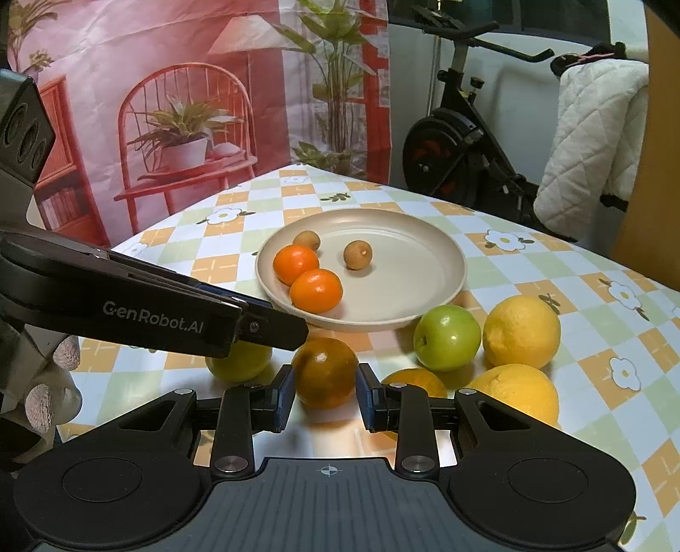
From this vantage point, how far off is the spot at pixel x=141, y=251?
1. 38.3 cm 2. 19.0 cm 3. 9.4 cm 4. 4.7 cm

1

Estimate the distance that separates the spot at pixel x=339, y=127 and the spot at pixel x=282, y=105.
1. 21.4 cm 2. 42.0 cm

1

Does the spot at pixel x=93, y=160 appear closer to the camera than the spot at pixel x=382, y=130 in this picture?
1. No 2. Yes

2

distance from camera to the spot at pixel x=282, y=105?
1. 303.0 cm 2. 198.4 cm 3. 129.9 cm 4. 85.0 cm

4

Depth of the spot at pixel x=459, y=411 from the viewer?
1. 51.0 cm 2. 27.8 cm 3. 15.1 cm 4. 8.2 cm

4

From the camera's point of view, which is nearer: the spot at pixel x=288, y=316 or the spot at pixel x=339, y=127?
1. the spot at pixel x=339, y=127 2. the spot at pixel x=288, y=316

2

what's the real distance the spot at pixel x=459, y=411 to the spot at pixel x=93, y=160
1. 102.4 cm 2. 148.8 cm

1

